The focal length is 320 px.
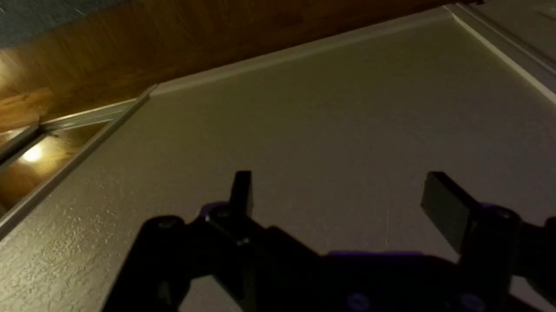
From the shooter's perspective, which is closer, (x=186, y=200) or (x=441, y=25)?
(x=186, y=200)

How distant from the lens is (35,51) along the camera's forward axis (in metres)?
1.446

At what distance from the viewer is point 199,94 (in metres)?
1.210

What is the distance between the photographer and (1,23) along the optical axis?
133.0cm

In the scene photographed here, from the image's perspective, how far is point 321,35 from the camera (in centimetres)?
121.1

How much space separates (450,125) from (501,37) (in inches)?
15.78

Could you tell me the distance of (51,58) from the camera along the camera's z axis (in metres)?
1.457

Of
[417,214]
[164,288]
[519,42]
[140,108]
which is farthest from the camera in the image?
[140,108]

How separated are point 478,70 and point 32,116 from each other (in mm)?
2013

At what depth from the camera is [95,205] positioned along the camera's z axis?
0.776m

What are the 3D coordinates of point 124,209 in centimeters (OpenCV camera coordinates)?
(-35.1, 11.8, 71.9)

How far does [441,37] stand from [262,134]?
2.042ft

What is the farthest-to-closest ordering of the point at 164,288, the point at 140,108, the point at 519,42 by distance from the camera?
the point at 140,108
the point at 519,42
the point at 164,288

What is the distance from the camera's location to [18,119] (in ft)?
5.657

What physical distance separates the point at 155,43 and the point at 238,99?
21.91 inches

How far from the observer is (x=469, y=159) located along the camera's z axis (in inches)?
20.58

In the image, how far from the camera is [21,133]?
1.700 metres

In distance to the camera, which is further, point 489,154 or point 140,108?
point 140,108

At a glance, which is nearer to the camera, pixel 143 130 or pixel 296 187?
pixel 296 187

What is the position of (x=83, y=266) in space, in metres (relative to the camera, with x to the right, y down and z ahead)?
(-0.371, 0.207, 0.603)

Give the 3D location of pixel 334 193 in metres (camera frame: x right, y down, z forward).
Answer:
(0.095, 0.062, 0.554)

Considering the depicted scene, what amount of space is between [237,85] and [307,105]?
0.398 meters

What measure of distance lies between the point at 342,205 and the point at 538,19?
782 mm
